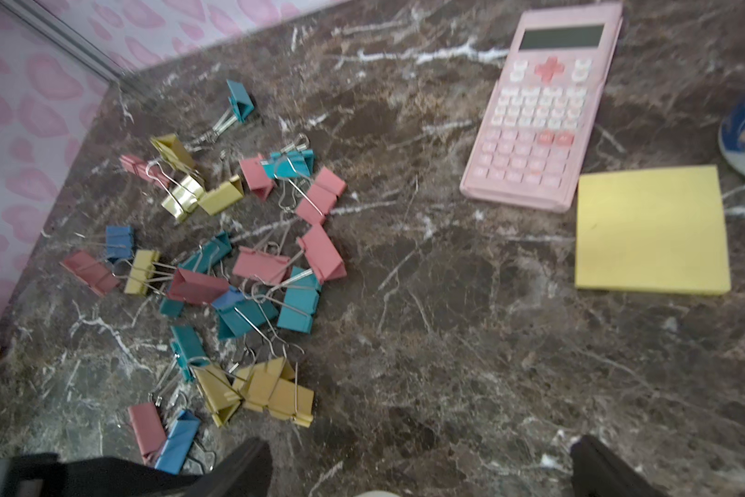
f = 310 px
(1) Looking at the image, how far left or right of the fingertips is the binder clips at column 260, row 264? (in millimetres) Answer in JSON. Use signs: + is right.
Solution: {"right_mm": -147}
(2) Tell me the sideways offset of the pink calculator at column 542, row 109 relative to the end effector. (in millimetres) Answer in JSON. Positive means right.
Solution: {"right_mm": 93}
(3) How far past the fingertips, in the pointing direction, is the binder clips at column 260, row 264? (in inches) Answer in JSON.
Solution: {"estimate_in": 7.9}
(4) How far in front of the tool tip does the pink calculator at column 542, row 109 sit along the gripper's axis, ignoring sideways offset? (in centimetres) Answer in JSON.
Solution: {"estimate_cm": 20.0}
